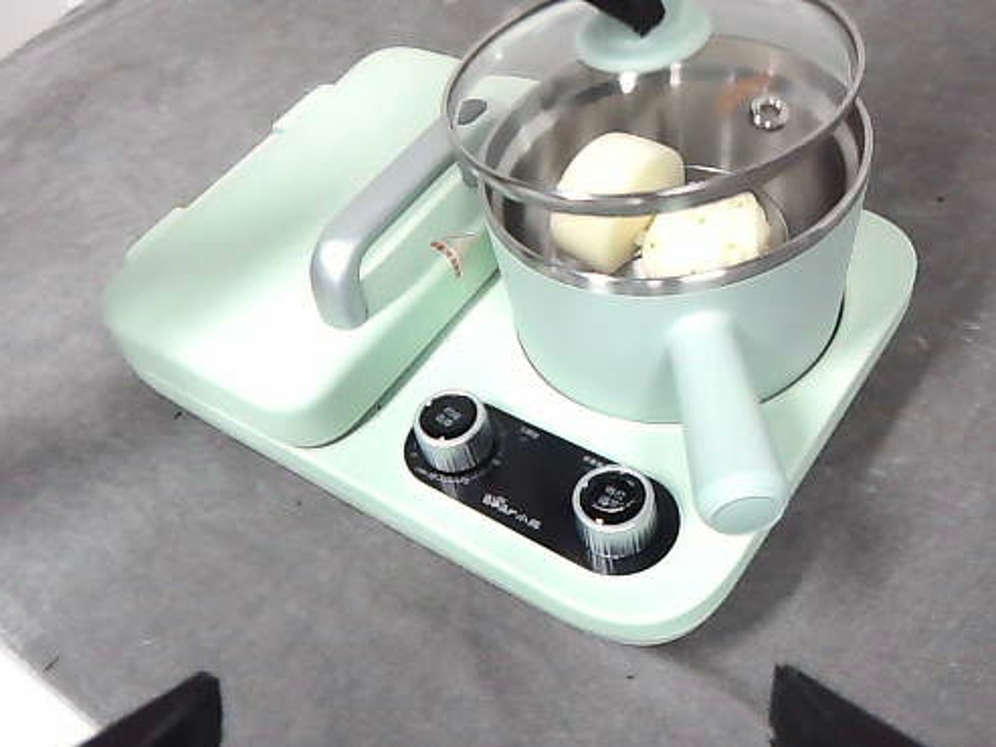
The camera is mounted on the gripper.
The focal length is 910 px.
> how far do I still have to push forward to be even with the smooth cream roll at pixel (611, 180)
0.298 metres forward.
> Which side of the fingers is the flat mint-green griddle at pixel (267, 265) on, and how far over?
Probably 0.113 metres to the left.
> Quick one: depth of the ridged white bun at pixel (706, 231)?
I'd estimate 0.356 metres.
> Q: lateral offset of the smooth cream roll at pixel (611, 180) from the end effector's fingertips.
For the smooth cream roll at pixel (611, 180): 0.048 metres to the right.
> Looking at the image, is the ridged white bun at pixel (706, 231) situated on the gripper's left or right?
Right.
